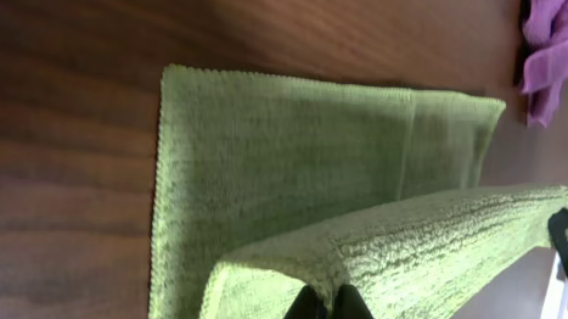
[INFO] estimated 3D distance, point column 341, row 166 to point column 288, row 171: 0.038m
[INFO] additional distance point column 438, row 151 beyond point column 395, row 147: 0.044m
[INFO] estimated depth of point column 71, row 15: 0.116m
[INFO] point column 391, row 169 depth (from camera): 0.245m
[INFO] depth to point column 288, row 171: 0.184m
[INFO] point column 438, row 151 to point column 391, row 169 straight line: 0.067m
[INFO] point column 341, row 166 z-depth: 0.210m
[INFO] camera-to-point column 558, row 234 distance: 0.277m
